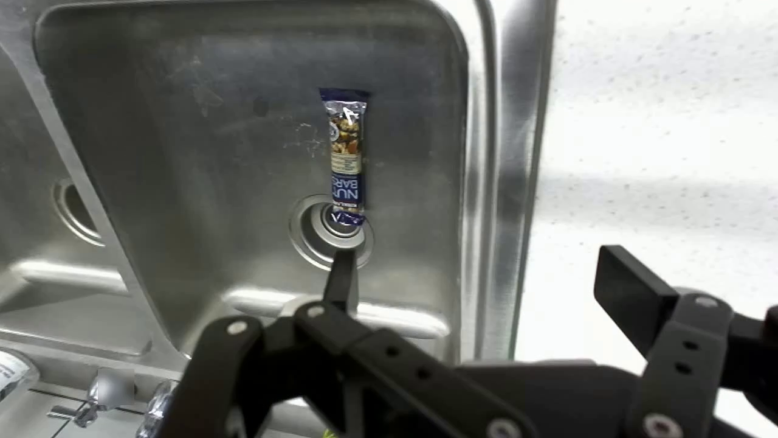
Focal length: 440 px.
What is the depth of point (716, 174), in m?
0.28
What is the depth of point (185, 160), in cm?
53.7
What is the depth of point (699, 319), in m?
0.10
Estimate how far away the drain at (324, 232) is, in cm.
56.4
